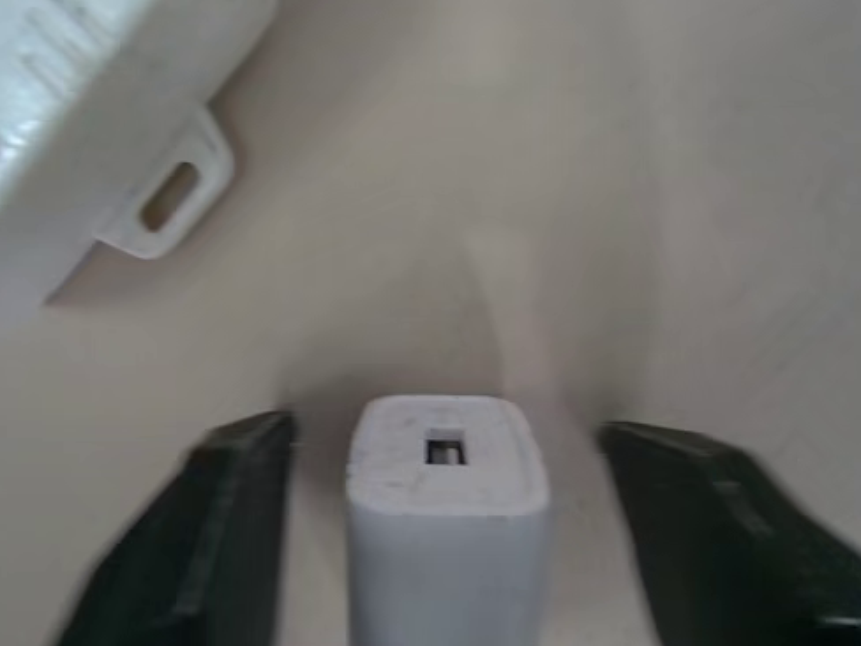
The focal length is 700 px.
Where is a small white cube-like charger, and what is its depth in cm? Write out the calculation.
Position in the image: (447, 479)
Opposite edges: (350, 585), (544, 585)
Span in pixels = 544 − 350 = 194 px
Actual span ≈ 2.4 cm
Depth = focal length × actual span / span in pixels = 700 × 2.4 / 194 = 8.7 cm
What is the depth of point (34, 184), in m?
0.073
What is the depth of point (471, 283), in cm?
10.3
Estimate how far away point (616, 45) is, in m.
0.091
